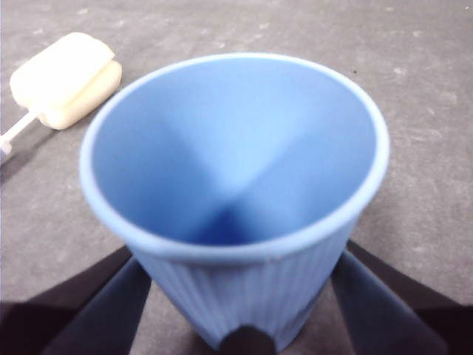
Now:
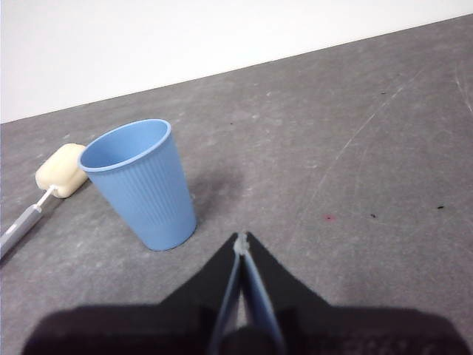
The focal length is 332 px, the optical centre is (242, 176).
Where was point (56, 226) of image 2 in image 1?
[32, 189]
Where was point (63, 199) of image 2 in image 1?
[55, 131]
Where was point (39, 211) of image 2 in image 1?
[6, 151]
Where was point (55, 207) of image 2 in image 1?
[38, 143]
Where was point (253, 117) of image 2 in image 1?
[397, 73]
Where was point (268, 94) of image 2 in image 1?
[416, 34]
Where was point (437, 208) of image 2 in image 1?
out of view
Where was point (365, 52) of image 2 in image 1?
out of view
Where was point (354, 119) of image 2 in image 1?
out of view
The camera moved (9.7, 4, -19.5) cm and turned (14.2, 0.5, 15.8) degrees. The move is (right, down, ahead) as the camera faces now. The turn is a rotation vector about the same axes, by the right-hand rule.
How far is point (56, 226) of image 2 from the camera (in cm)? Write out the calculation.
In image 1: (32, 189)
Lens distortion: small
Without the rotation = (32, 189) rotated by (-14.2, -0.5, -15.8) degrees = (38, 336)
Shift in y = 336 - 226 = 110 px
Pixels from centre = 336 - 176 = 160 px
Depth = (focal length · move down - pixels from centre · move ahead) / shift = (332 · 4 - 160 · (-19.5)) / 110 = (1328 - (-3120)) / 110 = 4448 / 110 = 40.4 cm
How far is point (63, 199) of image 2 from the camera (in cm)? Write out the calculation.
In image 1: (55, 131)
Lens distortion: small
Without the rotation = (55, 131) rotated by (-14.2, -0.5, -15.8) degrees = (54, 267)
Shift in y = 267 - 199 = 68 px
Pixels from centre = 267 - 176 = 91 px
Depth = (focal length · move down - pixels from centre · move ahead) / shift = (332 · 4 - 91 · (-19.5)) / 68 = (1328 - (-1774.5)) / 68 = 3102.5 / 68 = 45.6 cm
